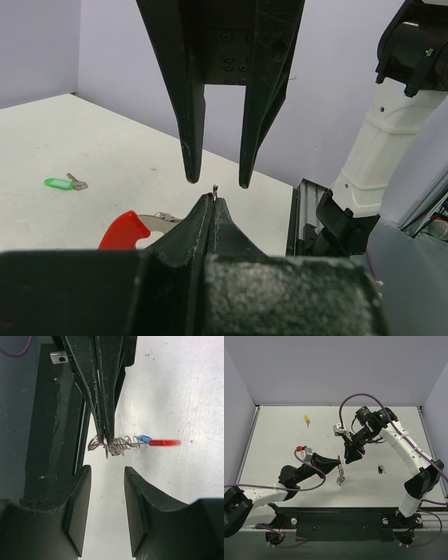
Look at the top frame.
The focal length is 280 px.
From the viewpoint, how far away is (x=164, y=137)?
75.1cm

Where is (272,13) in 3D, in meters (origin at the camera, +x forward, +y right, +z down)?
(0.123, 0.022, -0.071)

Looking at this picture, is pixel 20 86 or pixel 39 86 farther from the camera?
pixel 39 86

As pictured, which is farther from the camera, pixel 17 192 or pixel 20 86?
pixel 20 86

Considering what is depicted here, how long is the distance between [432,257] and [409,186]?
0.572ft

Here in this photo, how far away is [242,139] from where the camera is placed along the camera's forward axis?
0.157 metres

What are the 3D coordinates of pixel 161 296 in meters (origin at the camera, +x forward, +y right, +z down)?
(0.046, -0.010, 0.021)

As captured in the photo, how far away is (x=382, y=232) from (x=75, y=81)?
37.89 inches

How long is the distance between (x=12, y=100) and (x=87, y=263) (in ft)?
2.690

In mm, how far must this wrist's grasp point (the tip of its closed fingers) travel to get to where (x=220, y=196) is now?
453

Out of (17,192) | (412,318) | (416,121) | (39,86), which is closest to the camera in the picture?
(416,121)

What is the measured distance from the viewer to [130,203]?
49.8 centimetres

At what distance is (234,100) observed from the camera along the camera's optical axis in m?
0.731

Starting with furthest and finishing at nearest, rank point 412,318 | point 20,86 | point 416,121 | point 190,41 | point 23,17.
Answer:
1. point 20,86
2. point 23,17
3. point 412,318
4. point 416,121
5. point 190,41

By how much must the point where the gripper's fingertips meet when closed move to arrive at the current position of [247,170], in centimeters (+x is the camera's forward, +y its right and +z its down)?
(1.4, 2.0, -1.7)

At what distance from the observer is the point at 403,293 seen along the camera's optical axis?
51.7cm

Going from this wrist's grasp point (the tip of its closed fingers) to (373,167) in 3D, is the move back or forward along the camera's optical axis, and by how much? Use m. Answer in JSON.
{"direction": "forward", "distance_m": 0.221}

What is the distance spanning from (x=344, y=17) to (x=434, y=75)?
37.7 centimetres

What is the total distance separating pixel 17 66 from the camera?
0.640 metres

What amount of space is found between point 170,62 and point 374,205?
37.8 centimetres

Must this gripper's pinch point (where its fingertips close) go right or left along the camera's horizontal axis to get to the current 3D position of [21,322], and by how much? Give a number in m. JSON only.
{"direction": "left", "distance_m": 0.016}

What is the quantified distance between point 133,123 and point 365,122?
594 millimetres

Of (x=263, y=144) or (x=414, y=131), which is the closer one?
(x=414, y=131)

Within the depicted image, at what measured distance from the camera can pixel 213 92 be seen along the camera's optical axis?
2.412 ft

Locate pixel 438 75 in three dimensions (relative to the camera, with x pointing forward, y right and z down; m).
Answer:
(0.291, 0.231, -0.102)

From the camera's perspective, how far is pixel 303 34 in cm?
62.6

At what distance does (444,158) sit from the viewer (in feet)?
2.100
